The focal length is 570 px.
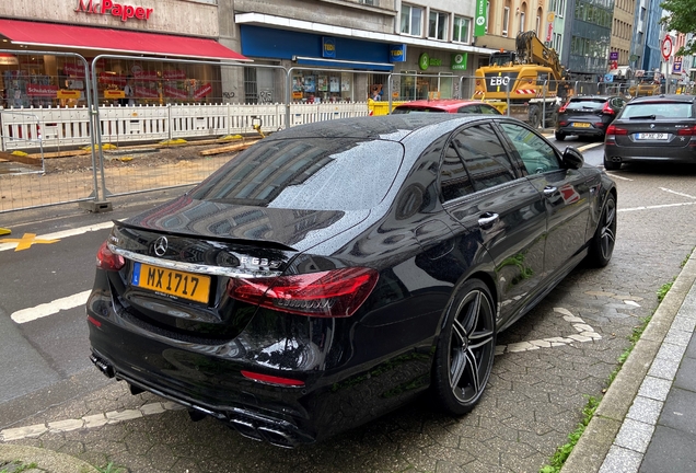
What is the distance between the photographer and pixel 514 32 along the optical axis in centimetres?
4003

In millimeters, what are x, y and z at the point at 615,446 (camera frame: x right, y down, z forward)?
(1266, 992, 2719)

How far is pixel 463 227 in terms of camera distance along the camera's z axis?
2.97m

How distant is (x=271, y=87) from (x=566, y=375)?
36.5 feet

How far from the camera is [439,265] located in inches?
107

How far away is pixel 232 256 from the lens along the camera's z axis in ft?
7.62

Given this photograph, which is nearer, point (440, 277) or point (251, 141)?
point (440, 277)

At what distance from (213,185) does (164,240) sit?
3.06 feet

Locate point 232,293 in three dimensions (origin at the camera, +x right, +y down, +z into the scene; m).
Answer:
(-0.46, 0.23, 2.29)

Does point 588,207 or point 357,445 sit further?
point 588,207

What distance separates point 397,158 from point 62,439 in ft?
7.27

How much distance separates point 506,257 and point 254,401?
175 cm

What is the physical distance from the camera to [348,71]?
1297 centimetres

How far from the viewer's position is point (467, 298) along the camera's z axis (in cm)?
295

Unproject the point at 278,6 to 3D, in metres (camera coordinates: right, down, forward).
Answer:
(-2.76, -9.16, 22.84)

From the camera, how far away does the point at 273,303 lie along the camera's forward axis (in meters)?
2.22

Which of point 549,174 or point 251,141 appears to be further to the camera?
point 251,141

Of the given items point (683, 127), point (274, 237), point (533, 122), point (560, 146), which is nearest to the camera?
point (274, 237)

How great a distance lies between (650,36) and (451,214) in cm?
9122

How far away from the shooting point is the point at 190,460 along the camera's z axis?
8.80 feet

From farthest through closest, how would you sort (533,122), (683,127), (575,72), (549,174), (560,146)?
(575,72) → (533,122) → (560,146) → (683,127) → (549,174)

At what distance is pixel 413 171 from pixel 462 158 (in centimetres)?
55

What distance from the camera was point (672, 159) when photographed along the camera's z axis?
10945 millimetres
